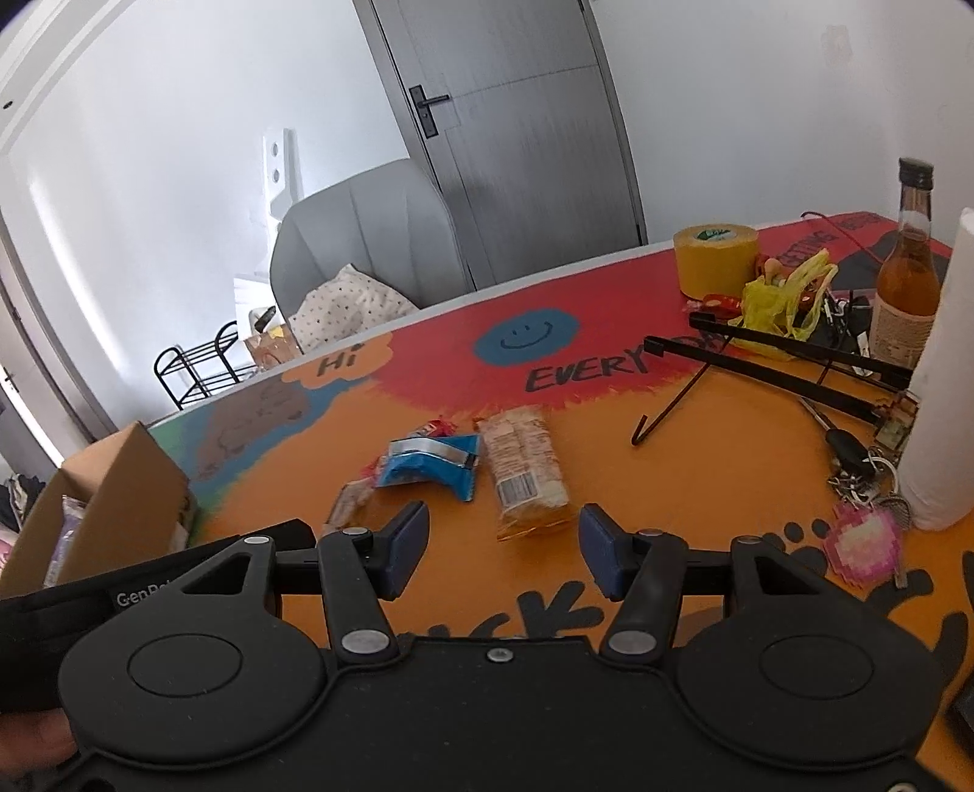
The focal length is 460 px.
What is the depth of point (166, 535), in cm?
27.1
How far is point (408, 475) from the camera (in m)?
0.270
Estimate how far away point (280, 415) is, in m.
0.428
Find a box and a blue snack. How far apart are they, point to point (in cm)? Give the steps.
Box: pixel (133, 490), depth ≈ 25.4 cm
Blue snack: pixel (444, 460), depth ≈ 26.5 cm
Gap across the image ≈ 24.5 cm
Depth gap = 26.5 - 25.4 = 1.1 cm
Straight-line distance = √(gap across the image² + depth gap²) = √(24.5² + 1.1²) = 24.5 cm
